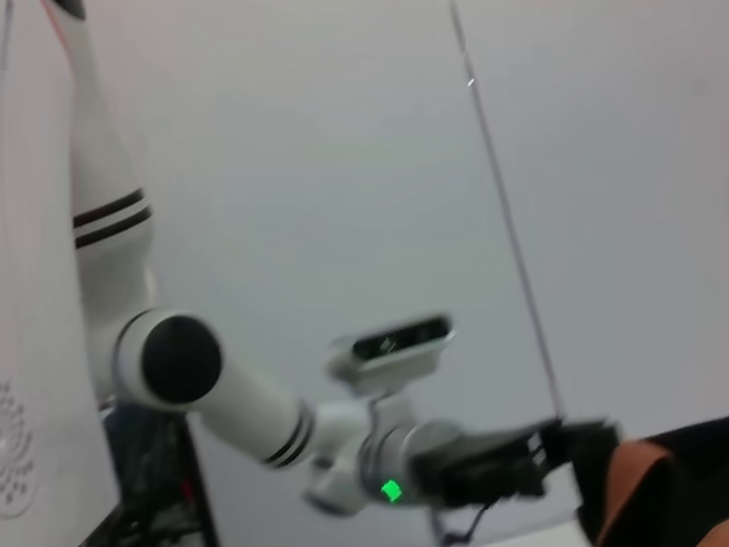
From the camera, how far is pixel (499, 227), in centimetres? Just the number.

87.3

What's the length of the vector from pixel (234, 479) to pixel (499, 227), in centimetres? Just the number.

40.2

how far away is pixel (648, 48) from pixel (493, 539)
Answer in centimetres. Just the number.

56.0

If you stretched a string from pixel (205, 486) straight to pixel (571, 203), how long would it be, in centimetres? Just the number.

50.6

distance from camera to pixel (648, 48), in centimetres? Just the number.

86.2

